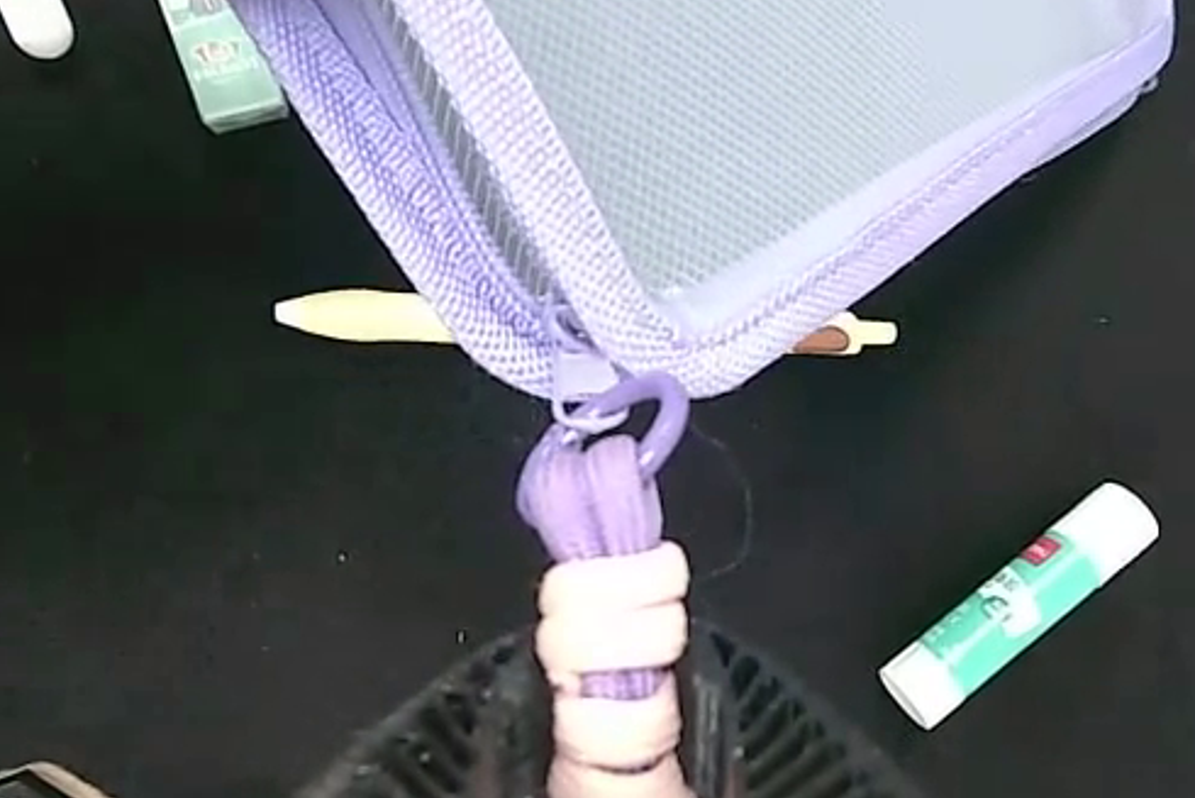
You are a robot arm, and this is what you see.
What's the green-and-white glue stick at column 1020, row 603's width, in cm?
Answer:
2.1 centimetres.
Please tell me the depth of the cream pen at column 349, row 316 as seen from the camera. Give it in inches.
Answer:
9.7 inches.
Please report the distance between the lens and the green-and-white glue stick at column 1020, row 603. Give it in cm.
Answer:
29.9 centimetres.
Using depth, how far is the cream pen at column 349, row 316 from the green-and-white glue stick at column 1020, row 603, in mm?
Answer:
187 millimetres.
